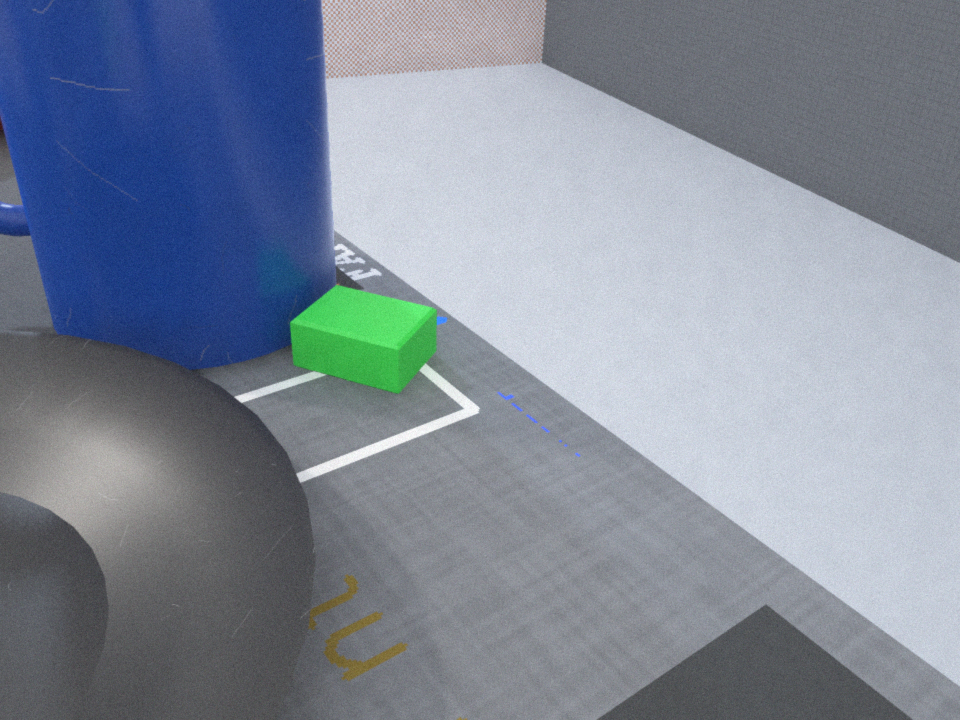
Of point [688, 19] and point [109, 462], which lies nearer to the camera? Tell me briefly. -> Point [109, 462], it seems.
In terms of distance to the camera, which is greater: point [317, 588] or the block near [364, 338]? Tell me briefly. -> The more distant is the block near [364, 338].
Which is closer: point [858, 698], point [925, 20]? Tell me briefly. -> Pretty sure it's point [858, 698].
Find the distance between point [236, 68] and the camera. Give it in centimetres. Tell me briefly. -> Somewhere near 21.3 cm.
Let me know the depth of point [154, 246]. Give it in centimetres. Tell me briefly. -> It's about 22.8 cm away.
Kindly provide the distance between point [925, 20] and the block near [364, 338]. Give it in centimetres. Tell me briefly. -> Close to 257.8 cm.
